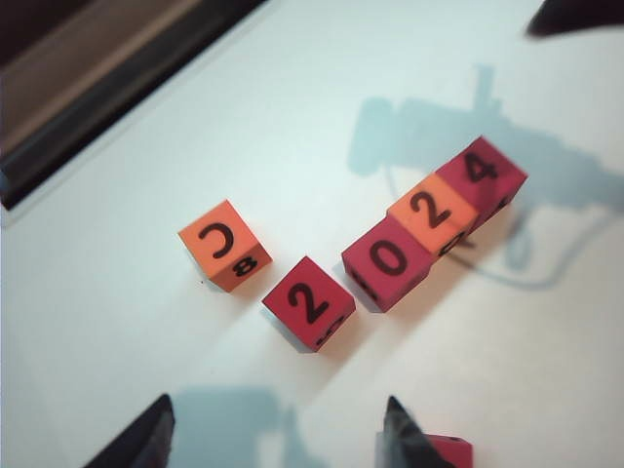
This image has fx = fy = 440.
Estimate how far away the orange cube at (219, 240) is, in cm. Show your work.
True size: about 6.5 cm
Edges: (202, 217), (246, 278)
Apparent size = sqrt((246 - 202)^2 + (278 - 217)^2) = 75 px
Distance from the camera = focal length * true size / apparent size = 440 * 6.5 / 75 = 38.1 cm
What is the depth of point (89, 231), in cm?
43.6
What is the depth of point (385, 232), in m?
0.346
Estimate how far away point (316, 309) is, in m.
0.330
